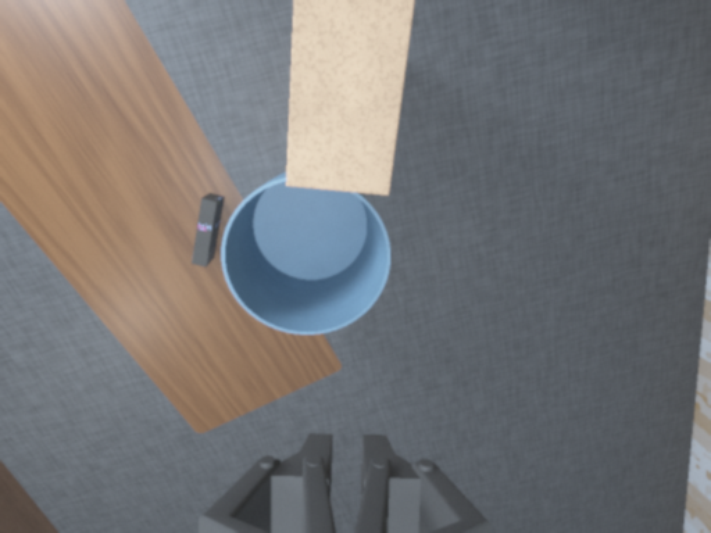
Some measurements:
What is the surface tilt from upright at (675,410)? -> 90 degrees
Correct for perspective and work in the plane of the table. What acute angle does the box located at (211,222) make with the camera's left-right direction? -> 74 degrees
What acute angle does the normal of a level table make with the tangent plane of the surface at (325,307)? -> 2 degrees
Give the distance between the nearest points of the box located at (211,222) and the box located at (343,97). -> 4 inches
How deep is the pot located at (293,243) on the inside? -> 5 inches
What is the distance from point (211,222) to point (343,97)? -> 11 inches
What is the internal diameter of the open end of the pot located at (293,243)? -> 6 inches
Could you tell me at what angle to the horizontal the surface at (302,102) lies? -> 0 degrees
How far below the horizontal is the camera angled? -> 69 degrees
